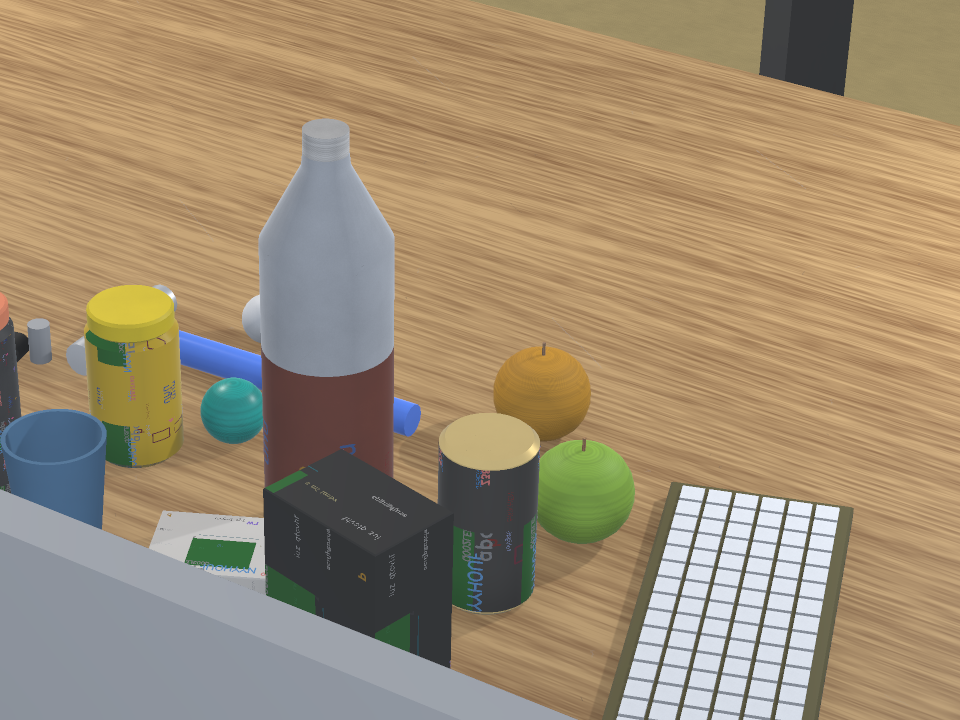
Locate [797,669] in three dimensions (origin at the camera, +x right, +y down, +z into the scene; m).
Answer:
(0.202, 0.197, 1.551)

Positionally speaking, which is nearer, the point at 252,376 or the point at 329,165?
the point at 329,165

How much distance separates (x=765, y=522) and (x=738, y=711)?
0.211m

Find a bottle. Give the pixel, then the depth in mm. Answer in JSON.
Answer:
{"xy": [326, 314], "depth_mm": 1556}

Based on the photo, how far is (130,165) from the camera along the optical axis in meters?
2.187

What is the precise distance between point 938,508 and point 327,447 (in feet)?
1.481

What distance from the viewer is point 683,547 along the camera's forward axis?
1668mm

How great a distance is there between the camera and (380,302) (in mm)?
1573

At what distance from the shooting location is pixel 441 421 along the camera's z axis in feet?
5.998

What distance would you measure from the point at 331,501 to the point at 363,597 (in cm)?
6.2

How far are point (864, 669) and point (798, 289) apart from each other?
0.508 m

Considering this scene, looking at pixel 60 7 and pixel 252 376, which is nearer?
pixel 252 376

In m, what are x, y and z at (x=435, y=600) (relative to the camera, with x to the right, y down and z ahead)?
(-0.026, 0.143, 1.450)

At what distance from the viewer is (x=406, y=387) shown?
186.9 cm

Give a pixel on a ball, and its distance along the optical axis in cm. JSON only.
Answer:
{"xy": [232, 410], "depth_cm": 176.4}

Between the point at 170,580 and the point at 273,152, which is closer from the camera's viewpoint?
the point at 170,580

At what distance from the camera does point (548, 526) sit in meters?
1.674

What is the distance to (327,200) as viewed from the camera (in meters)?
1.538

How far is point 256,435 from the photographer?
5.923ft
